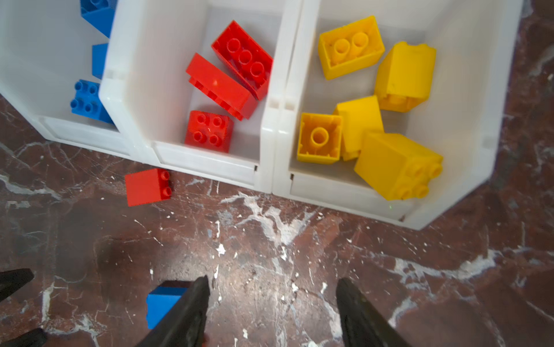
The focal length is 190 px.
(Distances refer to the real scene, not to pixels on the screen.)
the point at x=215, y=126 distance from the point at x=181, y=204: 90 millimetres
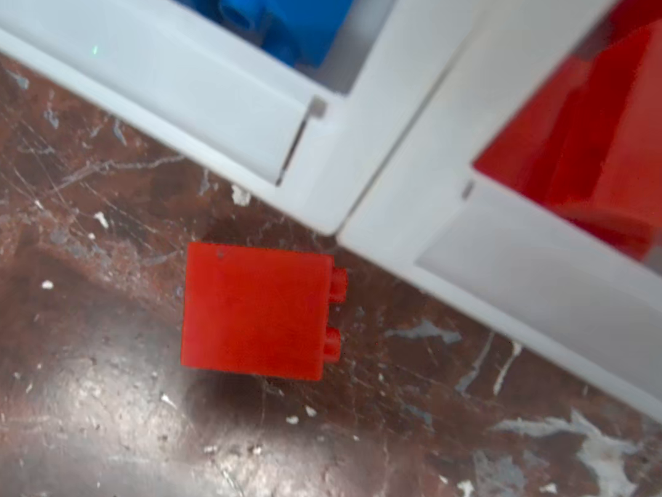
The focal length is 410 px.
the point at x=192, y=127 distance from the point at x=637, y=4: 106 millimetres
